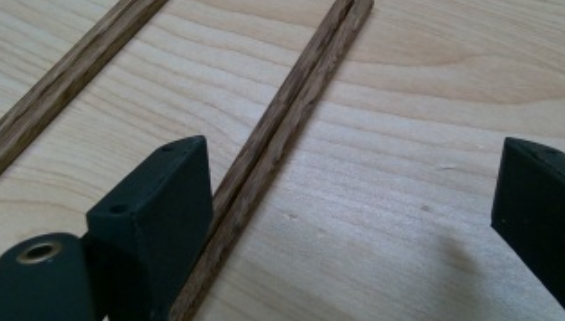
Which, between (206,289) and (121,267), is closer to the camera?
(121,267)

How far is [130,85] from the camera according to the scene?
153mm

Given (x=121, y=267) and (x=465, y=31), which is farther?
(x=465, y=31)

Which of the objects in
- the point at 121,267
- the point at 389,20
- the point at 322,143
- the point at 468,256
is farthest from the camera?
the point at 389,20

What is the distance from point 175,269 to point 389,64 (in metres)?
0.11

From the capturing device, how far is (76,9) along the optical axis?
17.8cm

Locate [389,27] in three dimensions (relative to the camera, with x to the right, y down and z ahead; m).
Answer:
(0.044, -0.054, 0.155)

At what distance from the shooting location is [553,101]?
13.0 centimetres

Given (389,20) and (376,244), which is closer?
(376,244)

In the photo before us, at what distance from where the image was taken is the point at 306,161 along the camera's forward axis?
0.13m

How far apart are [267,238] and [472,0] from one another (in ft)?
0.43

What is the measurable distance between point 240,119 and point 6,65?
100 mm

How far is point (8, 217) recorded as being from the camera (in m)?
0.13

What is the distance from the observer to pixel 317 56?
147 mm

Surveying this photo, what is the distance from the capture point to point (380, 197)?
0.395ft

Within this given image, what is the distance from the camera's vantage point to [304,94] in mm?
140

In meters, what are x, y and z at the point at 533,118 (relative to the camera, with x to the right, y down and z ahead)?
(0.088, -0.015, 0.128)

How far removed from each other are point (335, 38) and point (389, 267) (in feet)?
0.29

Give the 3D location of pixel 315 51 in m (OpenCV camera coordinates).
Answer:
(0.013, -0.042, 0.148)

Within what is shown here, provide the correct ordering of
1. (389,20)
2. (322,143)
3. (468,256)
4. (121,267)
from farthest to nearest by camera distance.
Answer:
(389,20) → (322,143) → (468,256) → (121,267)

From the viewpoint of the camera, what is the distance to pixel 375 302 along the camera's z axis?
0.348 ft
